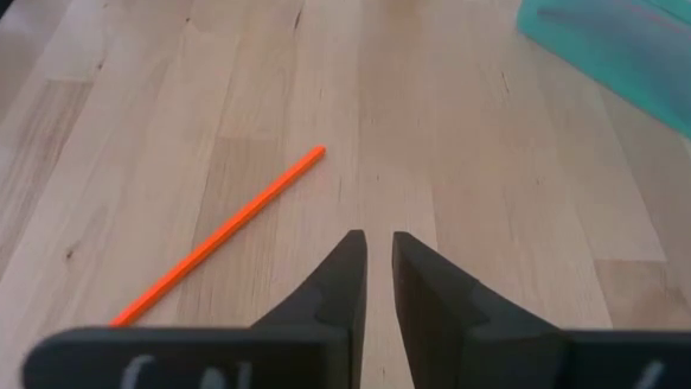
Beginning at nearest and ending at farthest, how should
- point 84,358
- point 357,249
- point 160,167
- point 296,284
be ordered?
point 84,358, point 357,249, point 296,284, point 160,167

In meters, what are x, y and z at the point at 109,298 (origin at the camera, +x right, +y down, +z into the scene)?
(-0.124, 0.054, 0.202)

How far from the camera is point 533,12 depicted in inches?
12.30

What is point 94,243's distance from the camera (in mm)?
216

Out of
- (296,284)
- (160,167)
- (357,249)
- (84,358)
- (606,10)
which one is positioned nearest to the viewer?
(84,358)

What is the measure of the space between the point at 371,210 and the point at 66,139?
20.4cm

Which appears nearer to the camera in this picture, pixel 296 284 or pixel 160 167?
pixel 296 284

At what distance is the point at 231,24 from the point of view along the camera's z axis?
0.313 metres

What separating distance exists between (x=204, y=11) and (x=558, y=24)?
0.290 metres

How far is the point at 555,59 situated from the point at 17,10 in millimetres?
442

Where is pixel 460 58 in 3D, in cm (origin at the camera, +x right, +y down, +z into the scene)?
(9.2, -10.9, 30.7)

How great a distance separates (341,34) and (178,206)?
0.188 meters

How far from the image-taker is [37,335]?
0.192 m

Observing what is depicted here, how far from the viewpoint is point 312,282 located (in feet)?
0.241

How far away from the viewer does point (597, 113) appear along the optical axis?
0.285 metres

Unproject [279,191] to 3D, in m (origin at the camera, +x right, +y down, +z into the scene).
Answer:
(-0.041, -0.002, 0.237)

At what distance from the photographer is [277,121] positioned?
26.5 cm

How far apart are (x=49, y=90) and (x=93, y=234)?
0.417ft

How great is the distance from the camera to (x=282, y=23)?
0.317 m

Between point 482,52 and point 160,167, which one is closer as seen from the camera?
point 160,167

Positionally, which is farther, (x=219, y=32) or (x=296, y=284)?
(x=219, y=32)

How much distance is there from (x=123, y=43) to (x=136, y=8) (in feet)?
0.141

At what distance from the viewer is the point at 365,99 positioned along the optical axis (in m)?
0.280
